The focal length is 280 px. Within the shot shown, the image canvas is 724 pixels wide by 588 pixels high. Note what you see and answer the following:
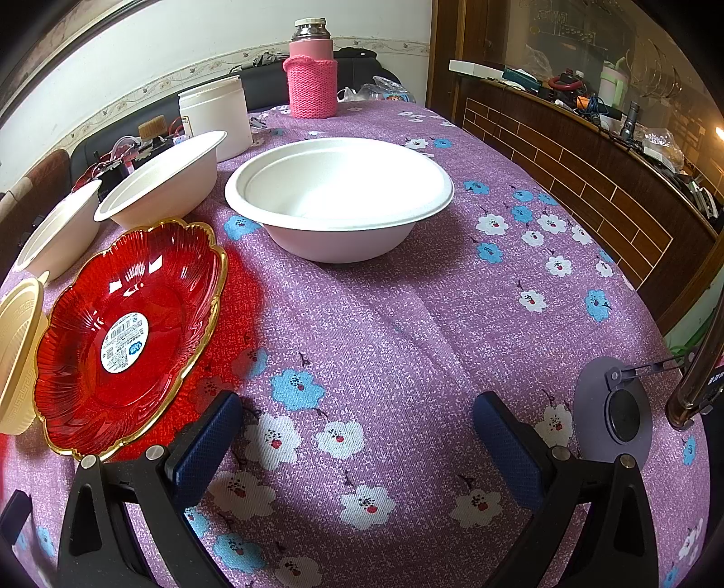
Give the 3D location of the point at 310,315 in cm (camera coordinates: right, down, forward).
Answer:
(-2.3, 0.1, 13.4)

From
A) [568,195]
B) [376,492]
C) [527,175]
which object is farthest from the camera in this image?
[568,195]

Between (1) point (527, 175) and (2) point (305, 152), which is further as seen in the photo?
(1) point (527, 175)

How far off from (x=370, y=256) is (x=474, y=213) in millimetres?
109

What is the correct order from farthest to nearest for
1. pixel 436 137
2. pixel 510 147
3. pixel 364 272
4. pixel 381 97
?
pixel 381 97 → pixel 510 147 → pixel 436 137 → pixel 364 272

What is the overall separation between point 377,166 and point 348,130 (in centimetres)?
18.4

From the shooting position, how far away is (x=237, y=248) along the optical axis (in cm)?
15.9

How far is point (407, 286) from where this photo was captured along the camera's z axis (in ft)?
0.498

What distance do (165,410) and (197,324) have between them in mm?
48

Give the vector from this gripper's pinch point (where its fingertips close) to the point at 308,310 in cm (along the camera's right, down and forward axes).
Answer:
(-2.5, -3.7, 0.6)

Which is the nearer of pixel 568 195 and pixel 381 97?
pixel 568 195

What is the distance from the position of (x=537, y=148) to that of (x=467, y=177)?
71.5 cm

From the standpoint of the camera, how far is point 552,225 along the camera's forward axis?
181mm

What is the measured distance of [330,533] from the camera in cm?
8.0

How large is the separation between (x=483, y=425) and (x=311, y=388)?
73 millimetres

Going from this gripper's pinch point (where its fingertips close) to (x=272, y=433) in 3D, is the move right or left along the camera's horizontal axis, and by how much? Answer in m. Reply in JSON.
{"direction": "left", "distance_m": 0.036}

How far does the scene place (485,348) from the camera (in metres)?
0.130

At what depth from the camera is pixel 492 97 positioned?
0.708m

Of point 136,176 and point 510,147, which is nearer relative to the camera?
point 136,176

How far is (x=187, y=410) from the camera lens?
10.6 cm

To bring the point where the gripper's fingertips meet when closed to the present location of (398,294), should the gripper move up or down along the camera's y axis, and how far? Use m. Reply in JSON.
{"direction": "up", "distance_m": 0.046}

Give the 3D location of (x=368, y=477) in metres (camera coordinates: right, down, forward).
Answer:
(0.004, 0.064, 0.095)

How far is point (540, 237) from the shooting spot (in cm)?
17.8

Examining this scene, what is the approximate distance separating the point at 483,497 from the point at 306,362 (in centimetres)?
9.9

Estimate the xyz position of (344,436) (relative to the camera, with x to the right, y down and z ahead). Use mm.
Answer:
(-5, 50, 104)

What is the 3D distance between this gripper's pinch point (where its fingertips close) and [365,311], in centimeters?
3.7

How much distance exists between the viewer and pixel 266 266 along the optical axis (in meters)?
0.151
